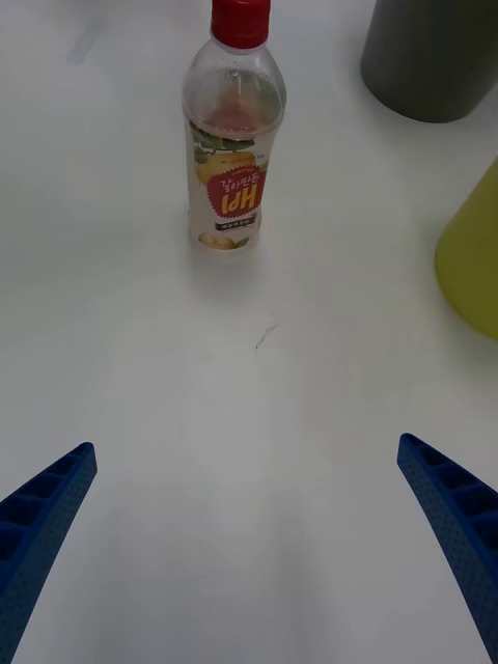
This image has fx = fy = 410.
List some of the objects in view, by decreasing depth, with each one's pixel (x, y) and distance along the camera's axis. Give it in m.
- dark gray cup: [425, 60]; 0.414 m
- yellow-green cup: [466, 259]; 0.350 m
- plastic bottle with red cap: [234, 94]; 0.233 m

